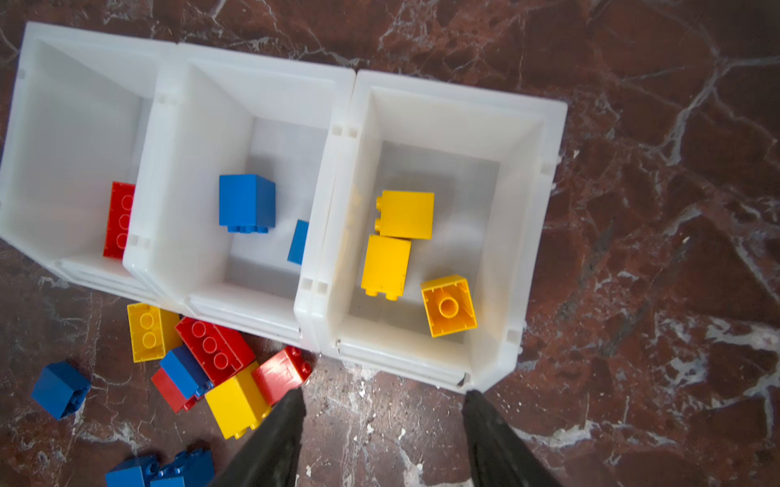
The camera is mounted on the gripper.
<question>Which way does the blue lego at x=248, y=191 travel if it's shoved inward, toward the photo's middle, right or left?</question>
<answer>Right</answer>
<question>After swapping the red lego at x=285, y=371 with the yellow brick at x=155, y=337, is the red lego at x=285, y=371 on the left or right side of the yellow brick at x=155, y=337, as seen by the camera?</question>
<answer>Left</answer>
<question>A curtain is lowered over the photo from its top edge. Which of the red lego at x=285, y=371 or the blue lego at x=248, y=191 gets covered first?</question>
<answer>The blue lego</answer>
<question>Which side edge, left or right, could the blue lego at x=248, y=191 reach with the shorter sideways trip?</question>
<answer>Left</answer>
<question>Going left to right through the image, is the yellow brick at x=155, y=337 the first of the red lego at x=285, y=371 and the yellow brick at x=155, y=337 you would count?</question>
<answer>Yes</answer>
